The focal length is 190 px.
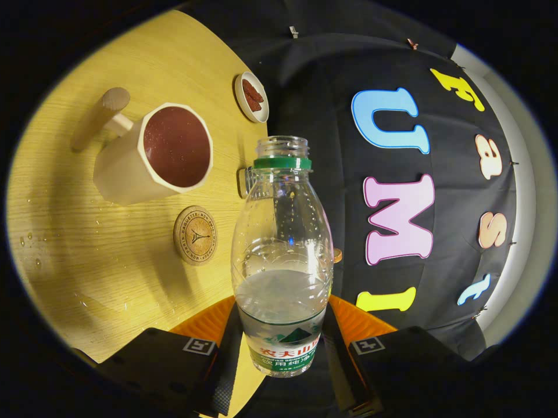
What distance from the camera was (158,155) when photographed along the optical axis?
0.491 ft

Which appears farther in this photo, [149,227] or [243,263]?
[149,227]

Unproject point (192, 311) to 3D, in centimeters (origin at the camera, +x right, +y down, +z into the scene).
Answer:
(-11.7, 15.4, 19.9)

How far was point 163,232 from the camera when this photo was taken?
0.679 ft

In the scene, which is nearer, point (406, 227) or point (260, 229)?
point (260, 229)

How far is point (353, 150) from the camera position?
1.966 ft

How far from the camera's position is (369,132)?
57.6 centimetres

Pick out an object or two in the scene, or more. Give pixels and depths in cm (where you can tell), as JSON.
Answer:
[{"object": "tilted table", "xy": [82, 255]}, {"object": "bottle", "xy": [281, 255], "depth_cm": 9.1}]

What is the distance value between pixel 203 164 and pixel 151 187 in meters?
0.057

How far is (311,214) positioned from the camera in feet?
0.316

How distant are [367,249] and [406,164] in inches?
15.16

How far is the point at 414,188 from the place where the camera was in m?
0.550

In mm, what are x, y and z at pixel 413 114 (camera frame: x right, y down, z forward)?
(520, -436, 515)

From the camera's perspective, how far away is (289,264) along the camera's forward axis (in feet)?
0.298

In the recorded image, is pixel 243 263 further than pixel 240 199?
No

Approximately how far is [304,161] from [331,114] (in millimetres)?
659

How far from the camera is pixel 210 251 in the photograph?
0.882 ft

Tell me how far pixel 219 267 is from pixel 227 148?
29.4cm
